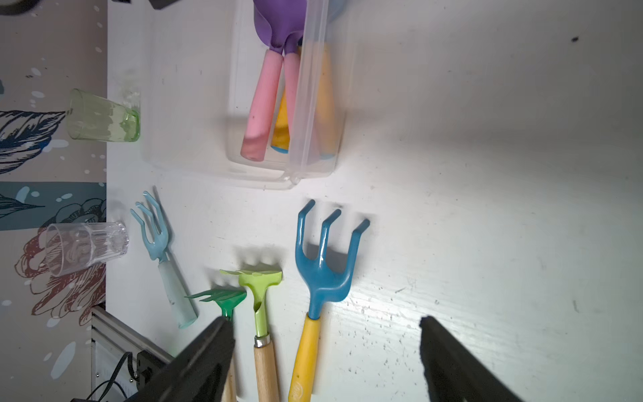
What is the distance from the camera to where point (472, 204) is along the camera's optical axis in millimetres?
190

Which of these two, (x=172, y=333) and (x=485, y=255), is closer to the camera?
(x=485, y=255)

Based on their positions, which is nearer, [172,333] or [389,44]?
[389,44]

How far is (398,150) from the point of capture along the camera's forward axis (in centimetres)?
21.4

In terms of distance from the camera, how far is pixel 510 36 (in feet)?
0.58

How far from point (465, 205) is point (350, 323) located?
0.517ft

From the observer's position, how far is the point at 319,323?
242 millimetres

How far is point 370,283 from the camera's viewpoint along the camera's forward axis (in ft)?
0.76

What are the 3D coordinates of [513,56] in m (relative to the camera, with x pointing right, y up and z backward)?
(0.151, 0.105, -0.176)

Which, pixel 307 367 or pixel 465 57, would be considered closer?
pixel 465 57

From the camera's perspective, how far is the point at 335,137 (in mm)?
231

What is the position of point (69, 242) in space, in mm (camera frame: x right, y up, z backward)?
(-405, -65, -361)

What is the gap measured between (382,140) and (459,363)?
183 mm

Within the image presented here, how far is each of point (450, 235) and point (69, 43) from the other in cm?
73.0

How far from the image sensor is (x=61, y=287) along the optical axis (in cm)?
46.5

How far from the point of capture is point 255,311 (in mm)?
281

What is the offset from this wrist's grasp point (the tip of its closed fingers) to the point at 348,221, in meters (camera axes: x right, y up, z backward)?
(0.028, 0.029, -0.144)

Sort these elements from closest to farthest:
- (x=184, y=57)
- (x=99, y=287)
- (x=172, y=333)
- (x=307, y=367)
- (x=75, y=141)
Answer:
1. (x=307, y=367)
2. (x=184, y=57)
3. (x=172, y=333)
4. (x=75, y=141)
5. (x=99, y=287)

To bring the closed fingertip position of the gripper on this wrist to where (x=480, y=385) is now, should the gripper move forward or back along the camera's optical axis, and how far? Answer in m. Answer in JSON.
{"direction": "back", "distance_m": 0.034}

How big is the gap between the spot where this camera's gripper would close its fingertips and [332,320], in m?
0.17

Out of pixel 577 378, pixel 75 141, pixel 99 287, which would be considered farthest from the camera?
pixel 99 287

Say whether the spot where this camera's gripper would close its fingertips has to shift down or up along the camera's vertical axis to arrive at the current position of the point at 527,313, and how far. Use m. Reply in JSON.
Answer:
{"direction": "down", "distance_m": 0.033}

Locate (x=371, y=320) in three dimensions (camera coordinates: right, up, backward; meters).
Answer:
(0.052, -0.116, -0.231)

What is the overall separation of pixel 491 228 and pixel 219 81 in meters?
0.36

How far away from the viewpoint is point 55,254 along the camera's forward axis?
346mm

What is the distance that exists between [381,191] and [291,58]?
146 mm

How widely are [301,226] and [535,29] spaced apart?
0.25m
